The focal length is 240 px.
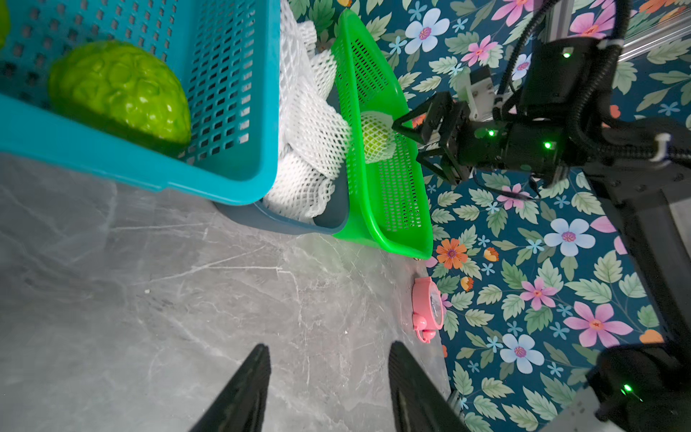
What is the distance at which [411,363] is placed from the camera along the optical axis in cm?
8.3

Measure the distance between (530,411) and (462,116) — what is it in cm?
70.2

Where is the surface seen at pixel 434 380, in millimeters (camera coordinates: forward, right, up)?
(569, 237, -360)

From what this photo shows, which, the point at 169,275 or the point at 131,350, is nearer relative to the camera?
the point at 131,350

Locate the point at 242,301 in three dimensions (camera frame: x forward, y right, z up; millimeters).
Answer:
(233, -89, -76)

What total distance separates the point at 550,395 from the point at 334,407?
0.603 meters

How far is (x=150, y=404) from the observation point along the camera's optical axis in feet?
0.538

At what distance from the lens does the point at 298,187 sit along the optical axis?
0.978ft

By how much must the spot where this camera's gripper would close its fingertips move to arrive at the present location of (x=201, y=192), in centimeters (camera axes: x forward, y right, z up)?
(2.3, -6.5, 6.2)

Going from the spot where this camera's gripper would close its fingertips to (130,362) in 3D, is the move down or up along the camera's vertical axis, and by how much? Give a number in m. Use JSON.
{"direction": "down", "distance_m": 0.040}

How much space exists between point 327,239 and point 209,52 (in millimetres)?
246

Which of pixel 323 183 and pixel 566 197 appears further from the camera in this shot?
pixel 566 197

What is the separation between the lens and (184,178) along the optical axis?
113mm

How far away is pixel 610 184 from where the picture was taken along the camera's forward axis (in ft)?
0.763

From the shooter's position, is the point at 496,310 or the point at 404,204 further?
the point at 496,310

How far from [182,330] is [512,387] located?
784 mm

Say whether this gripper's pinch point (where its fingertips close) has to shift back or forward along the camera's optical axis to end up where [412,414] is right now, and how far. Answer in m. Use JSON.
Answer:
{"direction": "back", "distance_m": 0.019}

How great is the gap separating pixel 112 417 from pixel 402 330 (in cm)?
45.9

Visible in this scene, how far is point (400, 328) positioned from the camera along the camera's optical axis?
0.494 m

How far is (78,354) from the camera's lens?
0.143 meters

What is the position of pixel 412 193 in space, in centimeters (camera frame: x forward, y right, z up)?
(50.3, 16.5, 4.8)

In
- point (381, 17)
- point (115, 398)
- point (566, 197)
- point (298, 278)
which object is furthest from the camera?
point (566, 197)

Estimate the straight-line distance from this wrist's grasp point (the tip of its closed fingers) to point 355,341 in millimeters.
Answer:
295

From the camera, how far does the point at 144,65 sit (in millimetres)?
143

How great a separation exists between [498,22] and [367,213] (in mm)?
508

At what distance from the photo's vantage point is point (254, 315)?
240 millimetres

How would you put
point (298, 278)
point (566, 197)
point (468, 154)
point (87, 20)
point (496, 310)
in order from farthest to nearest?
point (496, 310) > point (566, 197) > point (468, 154) > point (298, 278) > point (87, 20)
